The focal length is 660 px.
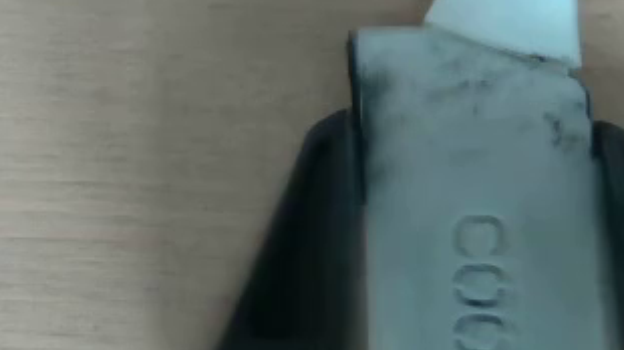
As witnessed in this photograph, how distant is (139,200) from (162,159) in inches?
0.40

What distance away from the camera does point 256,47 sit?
158mm

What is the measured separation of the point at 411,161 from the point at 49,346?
0.311ft

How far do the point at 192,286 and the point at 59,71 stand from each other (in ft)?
0.192

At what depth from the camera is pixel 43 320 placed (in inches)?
6.25

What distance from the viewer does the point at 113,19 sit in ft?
0.534

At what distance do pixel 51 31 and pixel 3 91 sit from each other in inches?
0.69

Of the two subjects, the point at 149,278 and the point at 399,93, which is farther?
the point at 149,278

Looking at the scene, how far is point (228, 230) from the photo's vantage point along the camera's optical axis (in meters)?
0.155

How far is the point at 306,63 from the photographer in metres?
0.156

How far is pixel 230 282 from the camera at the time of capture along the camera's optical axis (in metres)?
0.154

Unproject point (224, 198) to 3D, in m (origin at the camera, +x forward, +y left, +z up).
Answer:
(0.156, 0.019, -0.005)

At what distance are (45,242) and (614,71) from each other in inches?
5.40

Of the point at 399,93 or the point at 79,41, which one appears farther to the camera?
the point at 79,41

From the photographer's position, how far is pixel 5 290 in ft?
0.526

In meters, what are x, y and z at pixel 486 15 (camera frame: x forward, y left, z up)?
(0.120, -0.033, 0.030)

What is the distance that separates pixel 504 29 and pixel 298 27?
0.179ft

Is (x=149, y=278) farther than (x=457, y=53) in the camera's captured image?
Yes

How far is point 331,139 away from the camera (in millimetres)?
117

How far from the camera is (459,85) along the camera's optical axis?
0.119 metres

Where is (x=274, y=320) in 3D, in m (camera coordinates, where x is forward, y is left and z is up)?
(0.087, 0.004, -0.019)
